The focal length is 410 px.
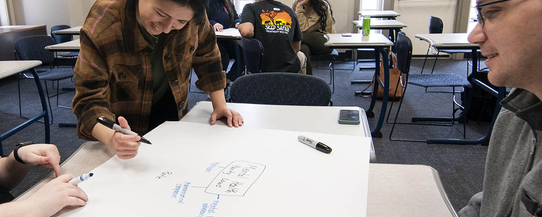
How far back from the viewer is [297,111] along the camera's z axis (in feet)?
5.45

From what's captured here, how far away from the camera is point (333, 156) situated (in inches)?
45.1

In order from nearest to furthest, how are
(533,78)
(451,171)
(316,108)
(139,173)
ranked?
(533,78)
(139,173)
(316,108)
(451,171)

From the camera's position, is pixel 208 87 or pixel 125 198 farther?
pixel 208 87

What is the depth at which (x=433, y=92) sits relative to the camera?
16.0 ft

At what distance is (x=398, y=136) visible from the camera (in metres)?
3.51

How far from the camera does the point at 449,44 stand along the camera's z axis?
3.52m

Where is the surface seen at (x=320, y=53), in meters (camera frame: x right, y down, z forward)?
(0.54, -0.61, 4.65)

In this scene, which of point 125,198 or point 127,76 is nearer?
point 125,198

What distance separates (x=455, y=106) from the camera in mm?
4309

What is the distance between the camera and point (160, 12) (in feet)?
3.75

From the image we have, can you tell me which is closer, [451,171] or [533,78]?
[533,78]

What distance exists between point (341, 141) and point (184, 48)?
634 millimetres

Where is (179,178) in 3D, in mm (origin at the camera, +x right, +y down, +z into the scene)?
(-228, 172, 992)

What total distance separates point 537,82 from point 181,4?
83cm

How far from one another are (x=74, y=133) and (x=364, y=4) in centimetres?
527

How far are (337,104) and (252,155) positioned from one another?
3393 mm

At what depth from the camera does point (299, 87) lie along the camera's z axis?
1.99 metres

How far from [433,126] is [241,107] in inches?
101

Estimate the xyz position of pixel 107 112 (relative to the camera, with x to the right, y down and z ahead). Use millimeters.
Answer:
(-498, 11, 1194)

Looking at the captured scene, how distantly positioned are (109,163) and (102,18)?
475mm

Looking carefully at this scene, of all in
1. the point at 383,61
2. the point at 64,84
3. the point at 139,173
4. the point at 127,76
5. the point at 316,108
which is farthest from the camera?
the point at 64,84

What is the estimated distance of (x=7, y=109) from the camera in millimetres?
4107
